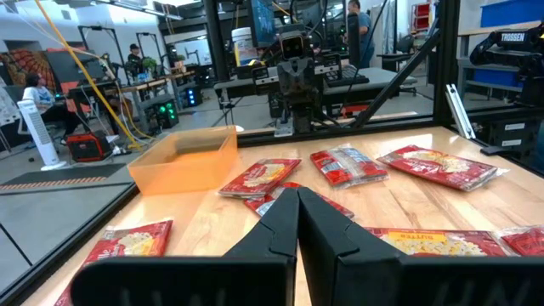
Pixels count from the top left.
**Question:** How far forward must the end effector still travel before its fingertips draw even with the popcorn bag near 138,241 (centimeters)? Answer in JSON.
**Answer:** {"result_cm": 23.6}

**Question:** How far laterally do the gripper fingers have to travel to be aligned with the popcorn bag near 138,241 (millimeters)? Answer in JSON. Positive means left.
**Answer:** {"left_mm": 209}

